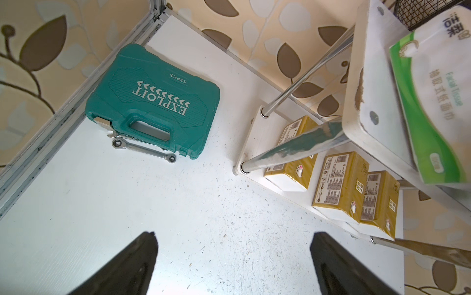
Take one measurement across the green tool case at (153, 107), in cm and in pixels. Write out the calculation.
True span ≈ 18.4 cm
Edge pixels: (138, 139), (173, 66)
Span in the image = √((173 - 138)² + (139 - 66)²) = 81 px
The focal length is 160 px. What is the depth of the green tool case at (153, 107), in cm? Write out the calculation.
Distance = focal length × true span / span in the image = 160 × 18.4 / 81 = 36.3 cm
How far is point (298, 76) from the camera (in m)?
0.548
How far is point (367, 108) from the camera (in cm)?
14.5
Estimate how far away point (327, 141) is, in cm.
18.2
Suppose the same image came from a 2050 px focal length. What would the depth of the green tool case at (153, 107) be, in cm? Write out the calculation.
Distance = focal length × true span / span in the image = 2050 × 18.4 / 81 = 465.7 cm
